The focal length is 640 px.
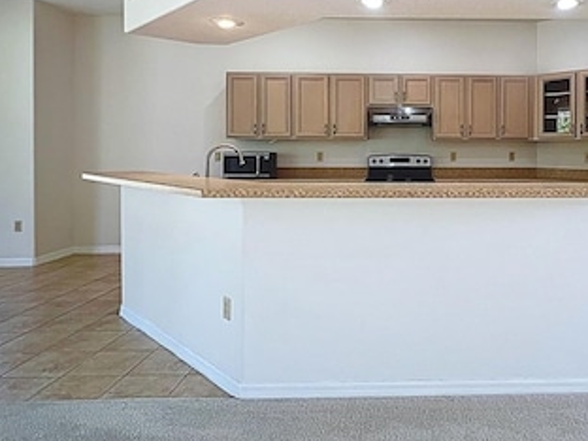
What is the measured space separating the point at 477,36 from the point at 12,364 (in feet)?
15.9

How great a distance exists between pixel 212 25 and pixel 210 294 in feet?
5.71

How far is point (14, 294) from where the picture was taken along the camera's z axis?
5.73 meters

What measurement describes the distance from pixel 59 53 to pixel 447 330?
556cm

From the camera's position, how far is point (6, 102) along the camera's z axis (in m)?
6.76

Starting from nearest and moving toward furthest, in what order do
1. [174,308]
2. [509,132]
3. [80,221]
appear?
[174,308] → [509,132] → [80,221]

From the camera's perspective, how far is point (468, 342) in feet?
10.2

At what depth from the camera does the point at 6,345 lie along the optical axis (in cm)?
434

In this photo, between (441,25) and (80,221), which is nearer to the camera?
(441,25)

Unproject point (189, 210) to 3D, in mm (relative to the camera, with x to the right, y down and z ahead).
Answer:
(-570, -73, 3847)

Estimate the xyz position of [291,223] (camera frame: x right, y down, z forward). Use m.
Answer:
(0.00, 0.01, 3.21)

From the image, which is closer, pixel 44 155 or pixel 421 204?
pixel 421 204

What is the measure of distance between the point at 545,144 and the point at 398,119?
1552 mm

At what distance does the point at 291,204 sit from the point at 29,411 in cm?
148

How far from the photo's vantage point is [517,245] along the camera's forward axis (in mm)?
3042

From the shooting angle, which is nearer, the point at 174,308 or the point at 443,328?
the point at 443,328

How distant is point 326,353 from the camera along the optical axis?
323 cm

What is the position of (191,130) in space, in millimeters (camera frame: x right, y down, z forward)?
(-1053, -975, 7096)

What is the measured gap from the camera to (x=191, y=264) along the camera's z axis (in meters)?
3.87

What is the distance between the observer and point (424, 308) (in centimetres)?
314

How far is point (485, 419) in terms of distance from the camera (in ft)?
9.29

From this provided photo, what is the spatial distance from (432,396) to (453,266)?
63 centimetres

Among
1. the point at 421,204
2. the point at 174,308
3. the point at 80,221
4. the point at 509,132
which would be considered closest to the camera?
the point at 421,204
